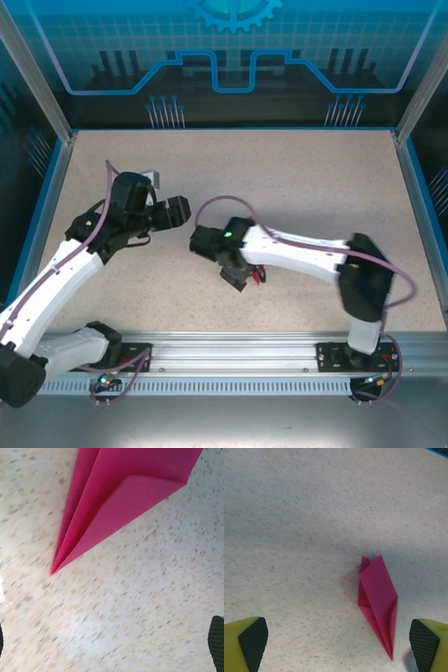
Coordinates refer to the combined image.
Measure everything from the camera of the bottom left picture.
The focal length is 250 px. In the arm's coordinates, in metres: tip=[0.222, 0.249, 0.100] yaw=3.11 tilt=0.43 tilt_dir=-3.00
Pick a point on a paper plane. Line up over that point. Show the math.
Paper plane: at (140, 463)
Going straight down, the gripper lands at: (47, 538)
Offset right in the picture ≈ 0.068 m
Offset up in the picture ≈ 0.047 m
Picture right, in the arm's axes = (cos(yaw), sin(yaw)) = (cos(3.11), sin(3.11)) = (-1.000, 0.032)
Picture up, in the arm's axes = (-sin(yaw), cos(yaw)) = (-0.032, -1.000)
Move = offset right × picture right + offset up × picture up = 0.068 × (-1.000, 0.032) + 0.047 × (-0.032, -1.000) = (-0.070, -0.045) m
Target = tip + move = (0.222, 0.249) + (-0.070, -0.045) = (0.152, 0.204) m
Distance to move = √((-0.070)² + (-0.045)²) = 0.083 m
Lined up before the move (within 0.02 m)? 0.083 ≥ 0.02, so no
